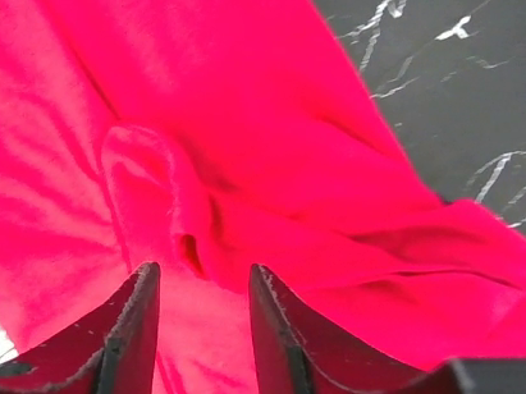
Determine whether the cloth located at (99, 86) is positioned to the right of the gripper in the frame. no
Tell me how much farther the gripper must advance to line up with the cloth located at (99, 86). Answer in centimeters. 10.1 cm
